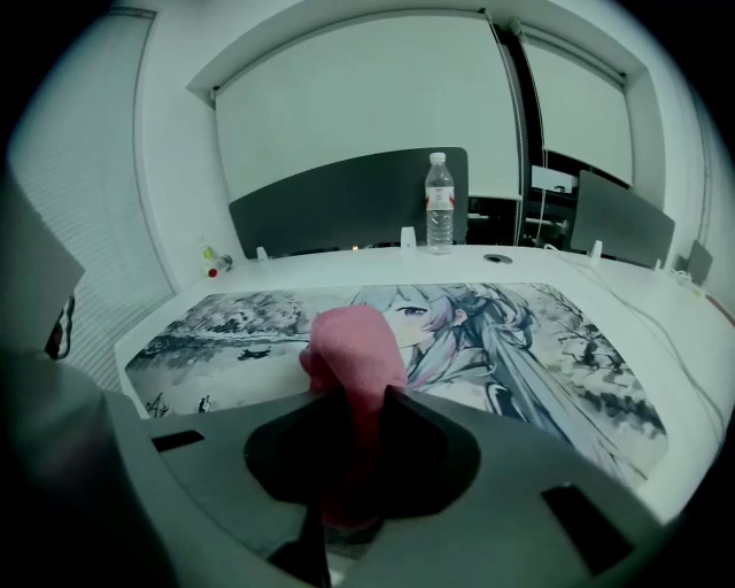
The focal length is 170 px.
The spot at (285,366) is how far from the camera in m? Roughly is fine. approximately 0.16 meters
Camera-to-spot at (345,240) range in m? Roughly is fine. approximately 0.51 meters
Find the pink cloth. Give the pixel, then the depth in m. (350,345), 0.11 meters
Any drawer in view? no
